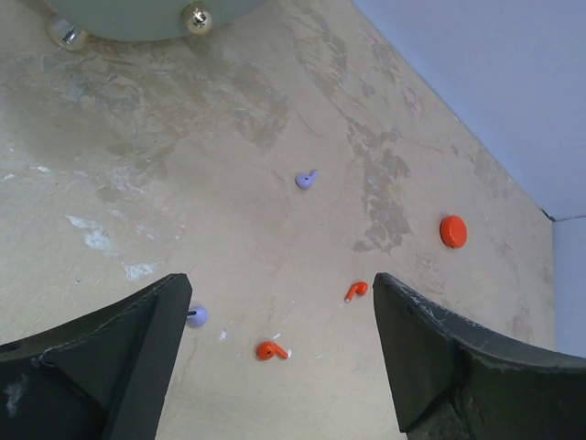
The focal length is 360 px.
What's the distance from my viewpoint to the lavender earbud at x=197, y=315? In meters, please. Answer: Somewhere near 0.28 meters.
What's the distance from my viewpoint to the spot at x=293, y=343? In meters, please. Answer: Somewhere near 0.34 meters.
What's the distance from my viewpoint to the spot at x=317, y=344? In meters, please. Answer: Somewhere near 0.36 meters.
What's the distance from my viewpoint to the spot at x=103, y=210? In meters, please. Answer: Somewhere near 0.26 meters.
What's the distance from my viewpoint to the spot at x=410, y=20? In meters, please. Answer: Somewhere near 0.53 meters.
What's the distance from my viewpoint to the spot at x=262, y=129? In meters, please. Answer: Somewhere near 0.37 meters.
